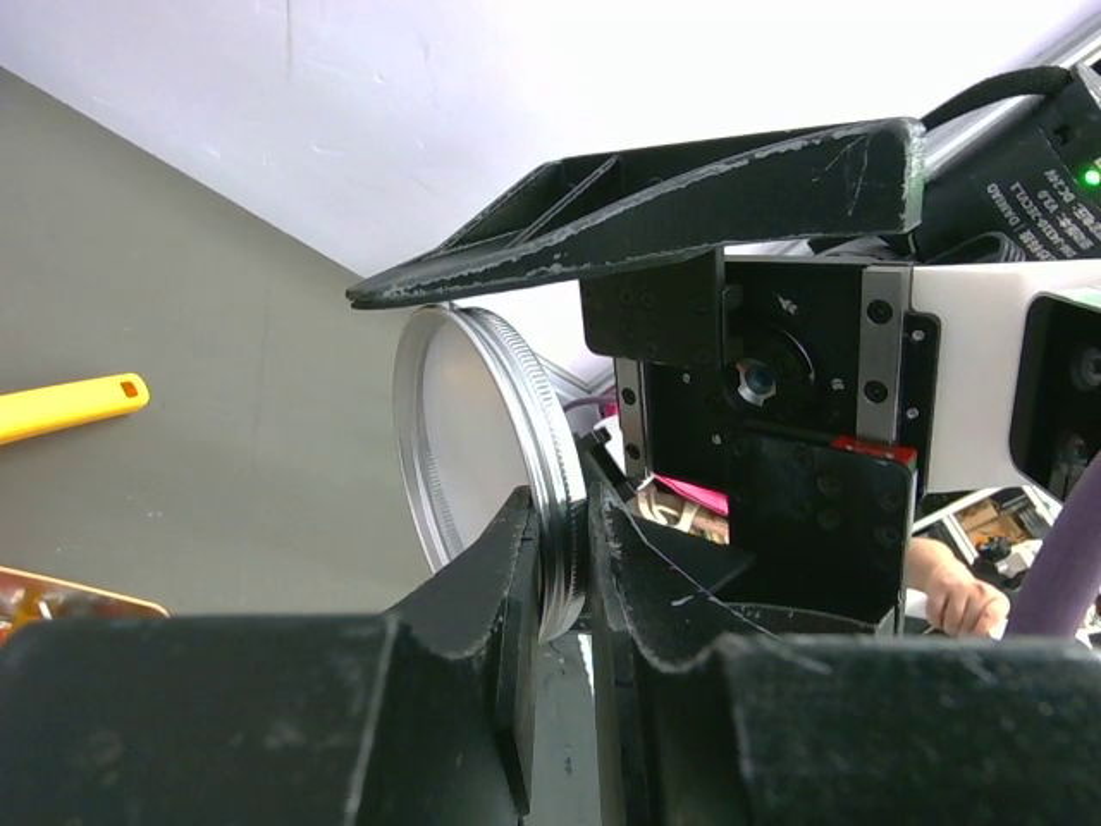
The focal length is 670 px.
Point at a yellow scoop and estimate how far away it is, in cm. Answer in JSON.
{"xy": [40, 412], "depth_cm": 34.7}
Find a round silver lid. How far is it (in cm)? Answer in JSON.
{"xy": [479, 420], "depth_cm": 16.6}
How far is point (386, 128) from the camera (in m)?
0.64
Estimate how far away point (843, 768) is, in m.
0.03
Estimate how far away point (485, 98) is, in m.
0.64
